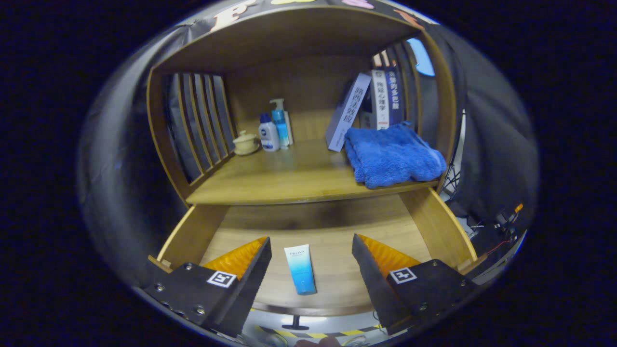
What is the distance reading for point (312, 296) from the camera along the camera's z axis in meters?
0.18

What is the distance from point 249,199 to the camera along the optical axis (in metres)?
0.26

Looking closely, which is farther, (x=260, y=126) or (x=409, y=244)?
(x=260, y=126)

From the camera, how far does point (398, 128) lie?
0.31 metres

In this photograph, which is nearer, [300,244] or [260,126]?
[300,244]

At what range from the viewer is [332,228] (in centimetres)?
32.2

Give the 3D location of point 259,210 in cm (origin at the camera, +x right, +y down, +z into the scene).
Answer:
(-14.0, 9.3, 39.0)

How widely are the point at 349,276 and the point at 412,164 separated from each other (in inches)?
9.29

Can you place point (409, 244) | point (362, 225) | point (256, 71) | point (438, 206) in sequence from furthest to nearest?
point (256, 71), point (362, 225), point (409, 244), point (438, 206)

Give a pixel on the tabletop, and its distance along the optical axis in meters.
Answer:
(289, 180), 0.301 meters

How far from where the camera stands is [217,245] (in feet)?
0.95

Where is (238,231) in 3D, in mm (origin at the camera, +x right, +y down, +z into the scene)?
(-175, 140, 330)

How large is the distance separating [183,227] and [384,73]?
602 mm

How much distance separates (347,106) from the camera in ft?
1.10

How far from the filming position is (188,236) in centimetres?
23.4

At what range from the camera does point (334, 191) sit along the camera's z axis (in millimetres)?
254

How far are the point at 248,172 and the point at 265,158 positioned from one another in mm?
89

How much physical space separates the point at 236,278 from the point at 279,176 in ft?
0.88
